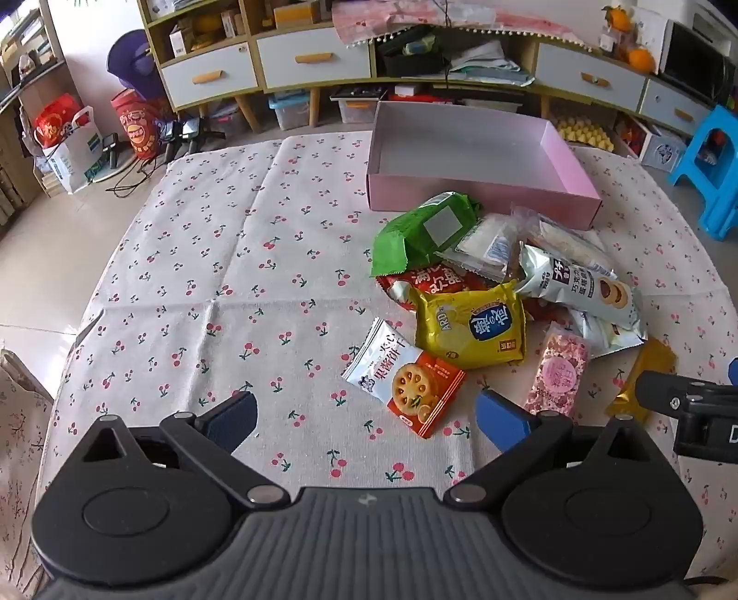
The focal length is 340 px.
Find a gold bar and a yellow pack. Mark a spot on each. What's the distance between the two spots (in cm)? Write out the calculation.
Gold bar: at (653, 359), depth ≈ 21.6 cm
Yellow pack: at (475, 328), depth ≈ 22.8 cm
Offset across the image ≈ 17.5 cm
Depth offset = 22.8 − 21.6 = 1.2 cm
Total distance = √(offset across the image² + depth offset²) = √(17.5² + 1.2²) = 17.5 cm
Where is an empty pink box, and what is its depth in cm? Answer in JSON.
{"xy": [480, 189], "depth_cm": 29.5}
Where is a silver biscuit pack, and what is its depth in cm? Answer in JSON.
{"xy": [577, 286], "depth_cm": 21.9}
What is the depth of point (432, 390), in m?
0.212
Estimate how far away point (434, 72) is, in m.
0.888
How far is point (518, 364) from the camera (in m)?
0.238
